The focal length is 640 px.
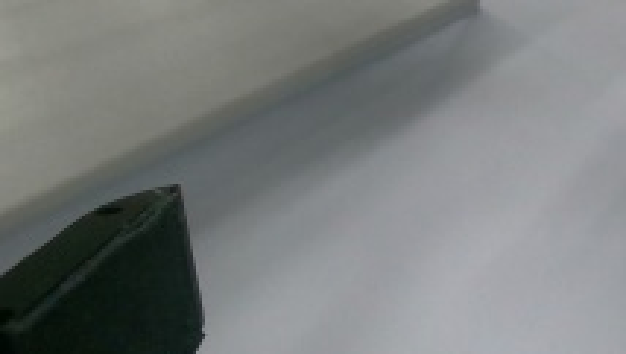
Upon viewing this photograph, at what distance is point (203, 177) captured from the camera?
27.0 cm

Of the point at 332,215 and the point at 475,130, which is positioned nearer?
the point at 332,215

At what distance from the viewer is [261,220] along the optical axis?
0.26m

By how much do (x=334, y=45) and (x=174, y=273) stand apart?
245 millimetres

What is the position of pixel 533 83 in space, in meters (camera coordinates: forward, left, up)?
(0.346, -0.124, 0.053)

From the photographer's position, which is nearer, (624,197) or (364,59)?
(624,197)

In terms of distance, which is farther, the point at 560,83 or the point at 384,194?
the point at 560,83

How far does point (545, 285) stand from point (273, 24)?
0.18 meters

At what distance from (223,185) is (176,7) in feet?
0.35

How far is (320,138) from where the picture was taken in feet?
0.96

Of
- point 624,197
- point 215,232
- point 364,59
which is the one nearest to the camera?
point 215,232

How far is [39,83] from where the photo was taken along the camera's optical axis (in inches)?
10.87

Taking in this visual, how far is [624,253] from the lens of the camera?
25.9cm

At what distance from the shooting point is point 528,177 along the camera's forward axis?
0.948 ft

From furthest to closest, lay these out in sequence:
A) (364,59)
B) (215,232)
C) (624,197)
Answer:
(364,59), (624,197), (215,232)

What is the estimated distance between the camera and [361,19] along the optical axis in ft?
1.12

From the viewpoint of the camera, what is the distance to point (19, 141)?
9.95 inches

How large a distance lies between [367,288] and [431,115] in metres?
0.11

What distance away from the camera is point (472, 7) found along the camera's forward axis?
15.37 inches

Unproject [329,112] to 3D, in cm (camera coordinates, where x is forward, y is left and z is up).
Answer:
(30.7, -0.9, 3.0)

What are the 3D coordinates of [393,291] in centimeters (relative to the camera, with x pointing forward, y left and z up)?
(23.5, -3.0, -4.3)

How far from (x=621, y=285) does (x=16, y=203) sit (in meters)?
0.23

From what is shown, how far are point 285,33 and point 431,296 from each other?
0.513 feet
